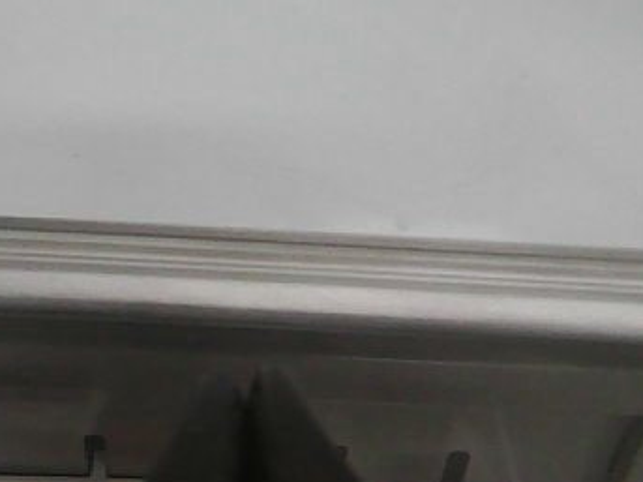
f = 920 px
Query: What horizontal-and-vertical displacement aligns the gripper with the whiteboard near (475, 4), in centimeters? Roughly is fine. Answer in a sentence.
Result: That's 5cm to the right and 4cm up.
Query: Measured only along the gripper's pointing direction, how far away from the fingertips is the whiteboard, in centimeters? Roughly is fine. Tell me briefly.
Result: 10cm in the pointing direction.
